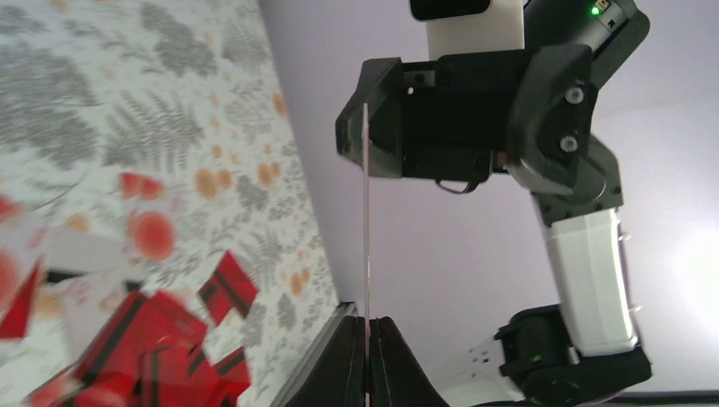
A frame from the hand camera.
Query: What's the minimum gripper opening that fits around the red blot at column 153, row 236? A rough figure will do. Tell me briefly.
Result: 44mm, roughly.
Query: Please tell me the depth of the red blot at column 153, row 236 as seen from the camera. A rough figure will do. Tell me briefly.
Result: It's 381mm away.
